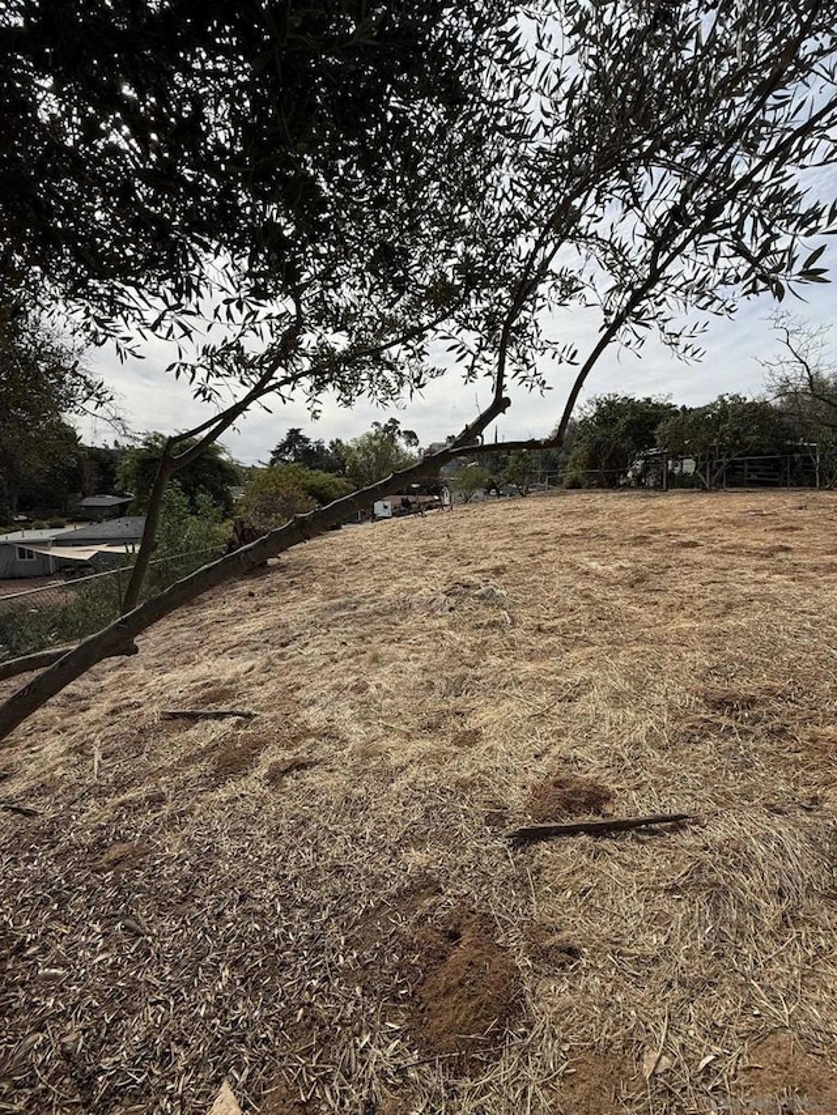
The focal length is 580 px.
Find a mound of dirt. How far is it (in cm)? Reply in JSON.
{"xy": [466, 990], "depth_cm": 153.3}
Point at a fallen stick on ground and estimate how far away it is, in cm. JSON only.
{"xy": [594, 826], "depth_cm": 181.9}
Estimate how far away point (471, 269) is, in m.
1.718
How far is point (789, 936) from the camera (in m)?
1.570
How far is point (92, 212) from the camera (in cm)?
150.1
